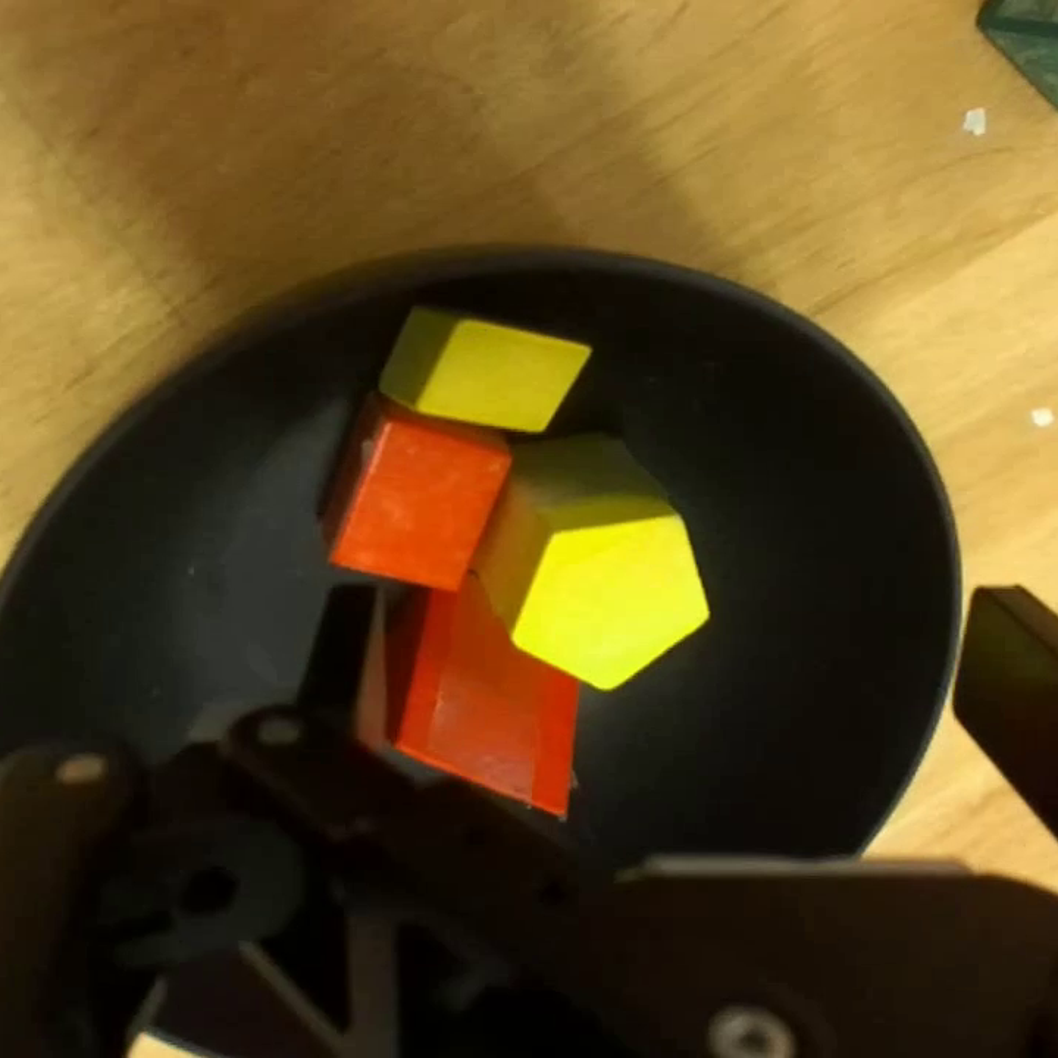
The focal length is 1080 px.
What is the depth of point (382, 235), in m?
0.205
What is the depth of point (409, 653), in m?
0.210
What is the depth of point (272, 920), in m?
0.115
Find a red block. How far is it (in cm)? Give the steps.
Position in the image: (422, 472)
Endpoints: (390, 578), (437, 420)
Size in the image = √((437 − 390)² + (578 − 420)²) = 165 px
Real size ≈ 3.2 cm
Depth = focal length × real size / size in the image = 1080 × 3.2 / 165 = 20.9 cm
